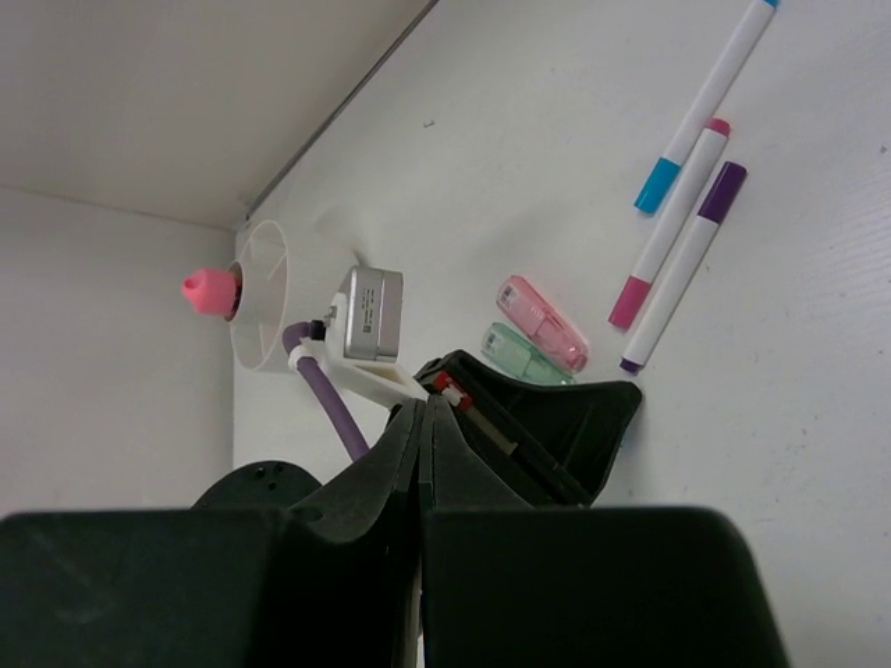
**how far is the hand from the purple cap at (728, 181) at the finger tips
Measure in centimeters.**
22.3 cm

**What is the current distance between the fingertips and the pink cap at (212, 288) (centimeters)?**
40.4 cm

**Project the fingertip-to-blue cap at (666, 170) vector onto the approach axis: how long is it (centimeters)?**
18.8 cm

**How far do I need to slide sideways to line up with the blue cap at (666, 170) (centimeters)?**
Right: 12.9 cm

